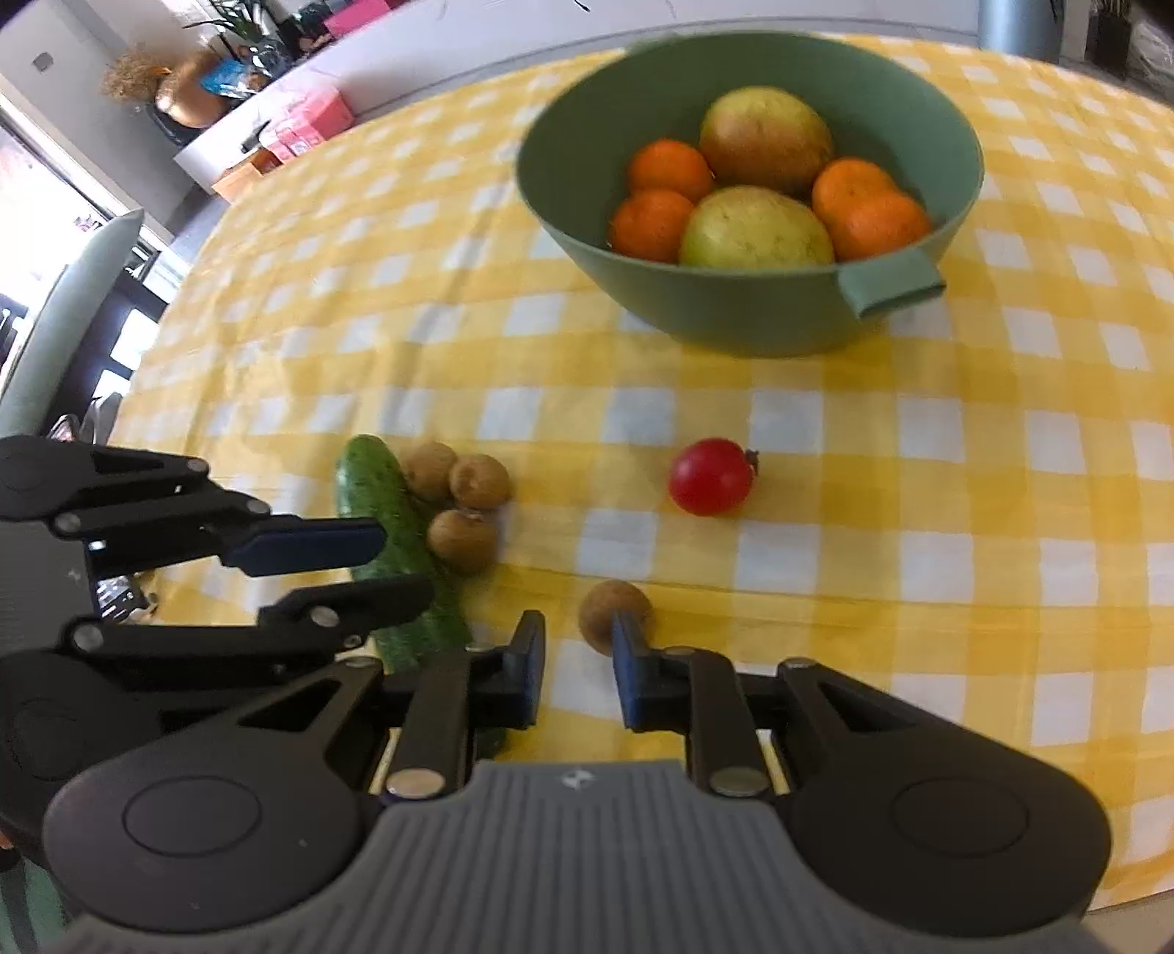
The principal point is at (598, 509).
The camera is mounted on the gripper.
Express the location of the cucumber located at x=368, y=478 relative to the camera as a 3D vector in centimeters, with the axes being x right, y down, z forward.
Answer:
-9.3, -0.7, 23.1
